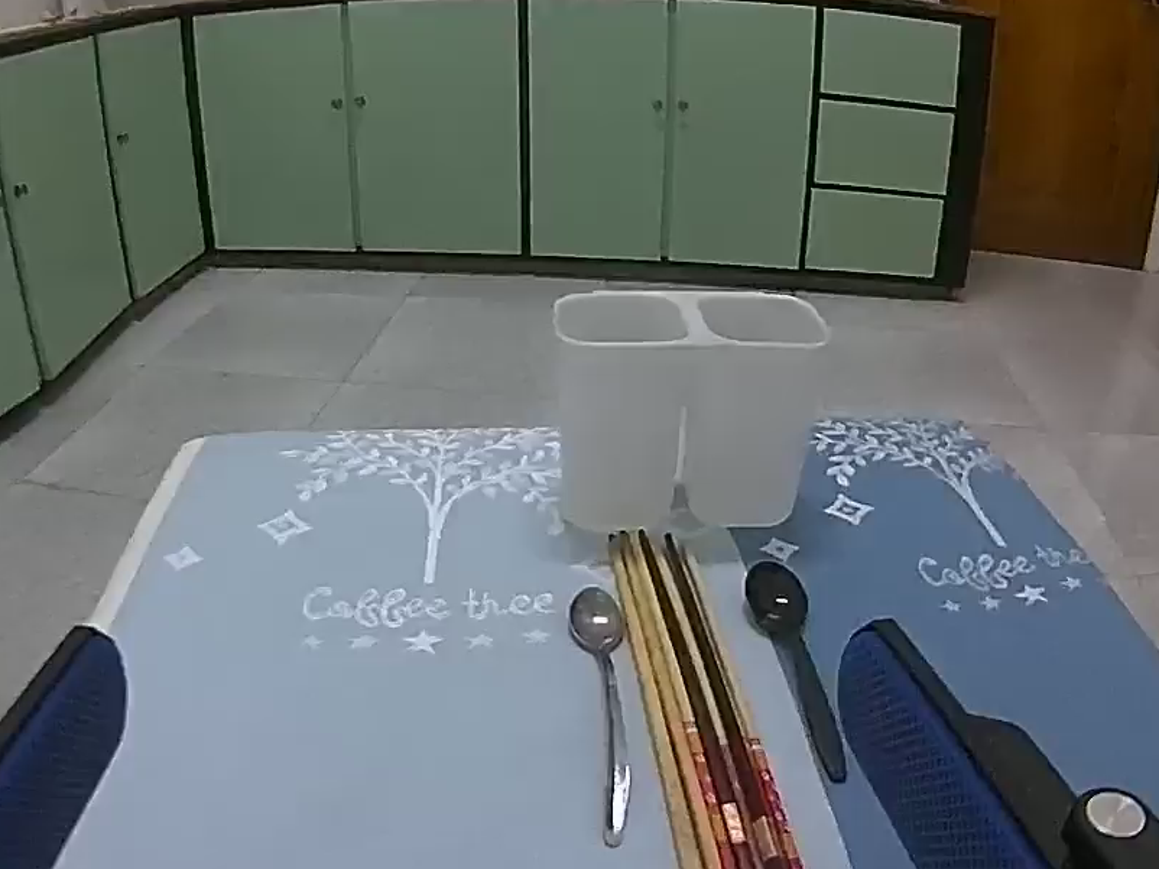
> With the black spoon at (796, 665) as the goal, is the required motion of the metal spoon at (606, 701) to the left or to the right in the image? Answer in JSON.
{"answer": "right"}
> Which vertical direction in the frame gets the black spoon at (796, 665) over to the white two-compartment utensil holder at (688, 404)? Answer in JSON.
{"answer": "up"}
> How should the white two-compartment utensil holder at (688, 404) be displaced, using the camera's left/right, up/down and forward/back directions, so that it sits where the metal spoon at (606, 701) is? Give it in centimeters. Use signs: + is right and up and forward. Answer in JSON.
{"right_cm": -5.4, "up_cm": -13.4, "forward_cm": -8.4}
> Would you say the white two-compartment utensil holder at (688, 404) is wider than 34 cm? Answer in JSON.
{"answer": false}
